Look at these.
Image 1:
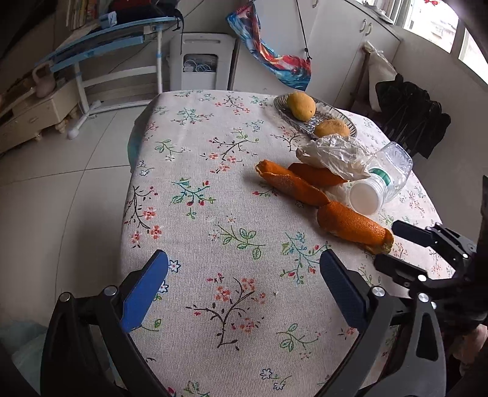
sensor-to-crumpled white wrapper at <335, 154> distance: 15.7 cm.
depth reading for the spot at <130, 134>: 37.2 cm.
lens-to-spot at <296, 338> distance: 10.6 cm.
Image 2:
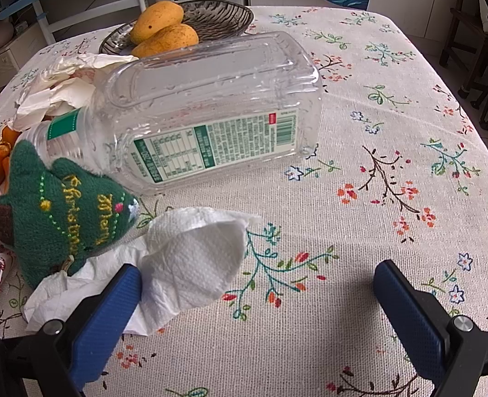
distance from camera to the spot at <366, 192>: 13.4 cm.
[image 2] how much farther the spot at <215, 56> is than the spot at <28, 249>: 3.3 cm.
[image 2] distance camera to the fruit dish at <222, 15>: 25.8 cm.
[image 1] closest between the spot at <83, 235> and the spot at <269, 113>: The spot at <269, 113>.
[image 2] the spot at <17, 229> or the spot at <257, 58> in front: The spot at <17, 229>.
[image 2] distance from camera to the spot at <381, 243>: 11.7 cm.
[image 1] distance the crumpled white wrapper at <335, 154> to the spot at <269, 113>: 15.1 cm.
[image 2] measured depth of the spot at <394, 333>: 9.4 cm.
